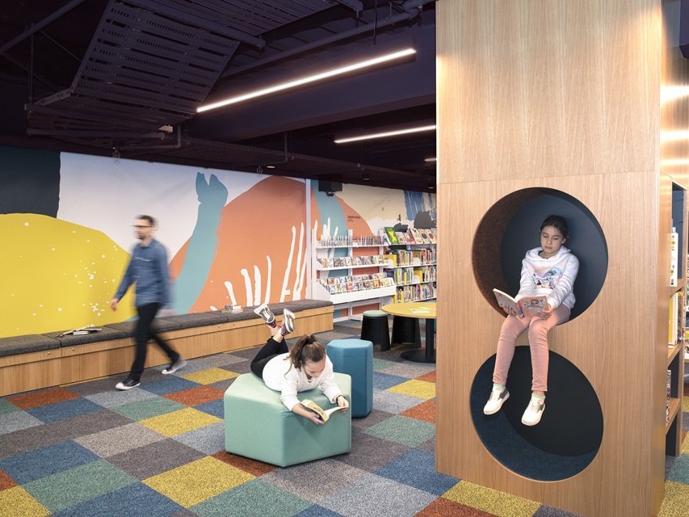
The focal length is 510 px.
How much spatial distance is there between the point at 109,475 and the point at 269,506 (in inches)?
52.2

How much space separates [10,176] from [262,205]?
395cm

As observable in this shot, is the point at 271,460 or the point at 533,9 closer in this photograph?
the point at 533,9

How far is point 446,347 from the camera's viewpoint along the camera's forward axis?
3.65 meters

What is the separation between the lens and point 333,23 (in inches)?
215

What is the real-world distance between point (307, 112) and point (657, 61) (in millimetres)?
3906

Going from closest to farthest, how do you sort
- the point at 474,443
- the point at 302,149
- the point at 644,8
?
the point at 644,8
the point at 474,443
the point at 302,149

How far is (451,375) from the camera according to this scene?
11.9 feet

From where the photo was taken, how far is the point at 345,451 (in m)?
4.07

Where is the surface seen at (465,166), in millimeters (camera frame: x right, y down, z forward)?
(837, -638, 3526)

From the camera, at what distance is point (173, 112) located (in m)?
5.35

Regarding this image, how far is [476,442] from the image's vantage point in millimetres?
3549

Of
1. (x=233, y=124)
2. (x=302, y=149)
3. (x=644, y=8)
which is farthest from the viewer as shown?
(x=302, y=149)

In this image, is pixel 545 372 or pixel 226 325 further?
pixel 226 325

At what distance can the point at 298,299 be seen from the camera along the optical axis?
9956 millimetres

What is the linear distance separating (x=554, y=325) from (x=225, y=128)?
532 cm

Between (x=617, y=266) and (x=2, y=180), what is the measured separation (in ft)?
21.4

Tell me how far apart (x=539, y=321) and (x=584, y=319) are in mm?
263

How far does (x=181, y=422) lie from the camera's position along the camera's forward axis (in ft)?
16.1

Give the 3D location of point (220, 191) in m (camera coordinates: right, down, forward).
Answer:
(-2.04, -1.11, 8.55)

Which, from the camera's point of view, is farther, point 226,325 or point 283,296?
point 283,296

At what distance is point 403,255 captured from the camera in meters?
12.3

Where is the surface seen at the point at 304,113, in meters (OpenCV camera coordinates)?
(-0.46, -1.70, 6.05)
